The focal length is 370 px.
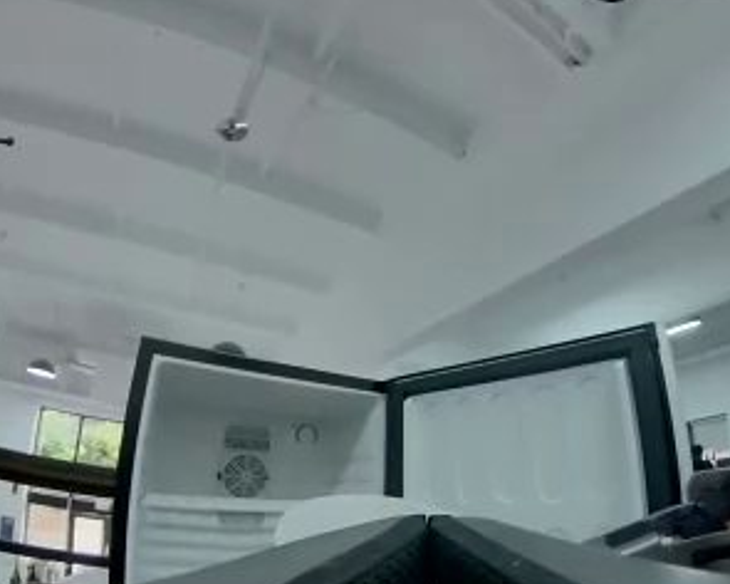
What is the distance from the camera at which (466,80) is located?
110.80 inches

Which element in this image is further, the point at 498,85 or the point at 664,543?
the point at 498,85

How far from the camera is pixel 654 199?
1767mm

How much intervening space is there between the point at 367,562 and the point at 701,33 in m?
3.10

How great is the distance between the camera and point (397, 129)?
3.30 meters

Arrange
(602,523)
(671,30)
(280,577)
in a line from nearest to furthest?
(280,577) → (602,523) → (671,30)

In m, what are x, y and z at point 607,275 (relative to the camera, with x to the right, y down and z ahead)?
(2.176, -0.195, 2.959)

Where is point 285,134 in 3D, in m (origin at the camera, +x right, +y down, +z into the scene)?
(-0.748, -1.455, 3.414)

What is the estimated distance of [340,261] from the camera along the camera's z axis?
495.3 centimetres

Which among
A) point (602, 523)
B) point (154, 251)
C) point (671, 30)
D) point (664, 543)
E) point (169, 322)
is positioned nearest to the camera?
point (664, 543)

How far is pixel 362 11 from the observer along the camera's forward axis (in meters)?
2.42

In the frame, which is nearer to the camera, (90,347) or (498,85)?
(498,85)

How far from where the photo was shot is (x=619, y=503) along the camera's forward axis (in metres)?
0.33

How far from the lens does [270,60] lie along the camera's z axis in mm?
2781

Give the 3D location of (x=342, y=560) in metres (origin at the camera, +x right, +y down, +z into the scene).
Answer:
(-0.007, 0.061, 0.074)

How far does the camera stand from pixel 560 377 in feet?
1.50

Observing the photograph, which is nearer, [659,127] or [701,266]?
[659,127]

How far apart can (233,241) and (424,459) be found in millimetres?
4388

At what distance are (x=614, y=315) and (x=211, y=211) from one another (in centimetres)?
431.8

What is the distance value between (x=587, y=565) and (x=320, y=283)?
5221mm

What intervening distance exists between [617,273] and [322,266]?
3.50m

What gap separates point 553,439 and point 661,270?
11.134ft

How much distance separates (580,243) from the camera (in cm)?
222.5
